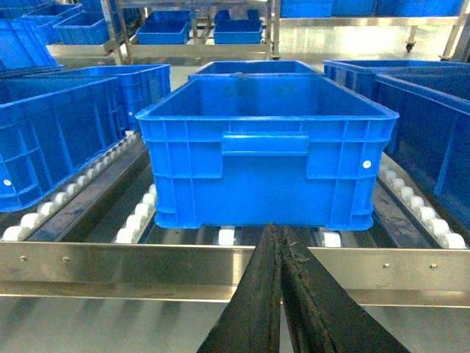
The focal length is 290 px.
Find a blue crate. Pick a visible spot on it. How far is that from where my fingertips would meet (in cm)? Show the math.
Where the fingertips would meet: pixel (266, 248), depth ≈ 10.1 cm
Blue crate: pixel (250, 150), depth ≈ 34.9 cm
Ahead = object depth − fingertip depth = 34.9 − 10.1 = 24.8 cm
Right of the fingertips ≈ 0.3 cm
Down from the fingertips ≈ -6.0 cm
Total distance = √(ahead² + right² + down²) = √(24.8² + 0.3² + (-6.0)²) = 25.5 cm
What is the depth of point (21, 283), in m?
0.406
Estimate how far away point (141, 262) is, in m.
0.377
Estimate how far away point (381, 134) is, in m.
0.352
